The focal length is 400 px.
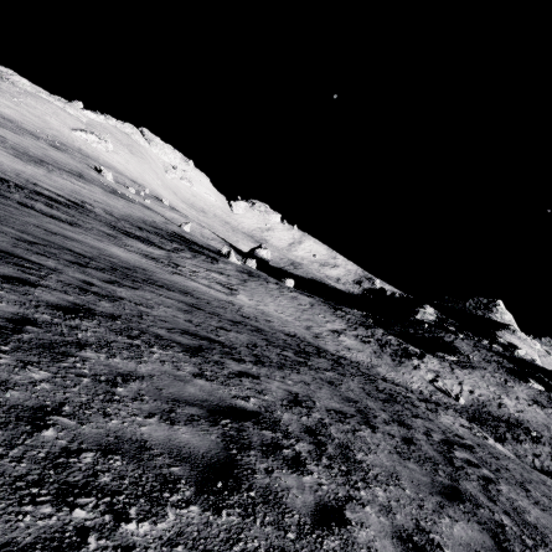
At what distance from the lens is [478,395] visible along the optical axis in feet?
91.1

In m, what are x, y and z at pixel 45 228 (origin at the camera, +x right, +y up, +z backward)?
(-7.49, 1.49, -13.94)

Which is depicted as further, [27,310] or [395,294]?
[395,294]

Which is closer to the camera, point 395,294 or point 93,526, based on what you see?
point 93,526

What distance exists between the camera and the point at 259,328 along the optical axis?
16.1m

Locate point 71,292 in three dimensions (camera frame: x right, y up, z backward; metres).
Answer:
(-3.63, -0.32, -7.54)

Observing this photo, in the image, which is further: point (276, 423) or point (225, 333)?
point (225, 333)

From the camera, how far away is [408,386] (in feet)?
76.0

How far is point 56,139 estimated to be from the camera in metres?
78.8

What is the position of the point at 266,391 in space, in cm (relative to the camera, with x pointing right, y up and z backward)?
(-14, -210, -711)

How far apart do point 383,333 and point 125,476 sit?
33588 mm

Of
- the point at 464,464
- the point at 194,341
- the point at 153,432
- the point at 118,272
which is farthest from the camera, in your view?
the point at 118,272

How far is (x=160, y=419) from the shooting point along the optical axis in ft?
13.4

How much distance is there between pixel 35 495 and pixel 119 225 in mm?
27842

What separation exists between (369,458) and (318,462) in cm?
158

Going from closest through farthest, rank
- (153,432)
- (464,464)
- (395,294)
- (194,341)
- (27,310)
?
(153,432) → (27,310) → (194,341) → (464,464) → (395,294)

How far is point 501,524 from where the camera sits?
19.5 feet

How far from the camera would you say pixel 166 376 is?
5.45 meters

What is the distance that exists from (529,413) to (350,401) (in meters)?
26.6

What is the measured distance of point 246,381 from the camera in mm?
7142

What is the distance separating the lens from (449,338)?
50.9 m

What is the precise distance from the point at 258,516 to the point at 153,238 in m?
28.5

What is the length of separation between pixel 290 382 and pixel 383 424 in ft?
8.36
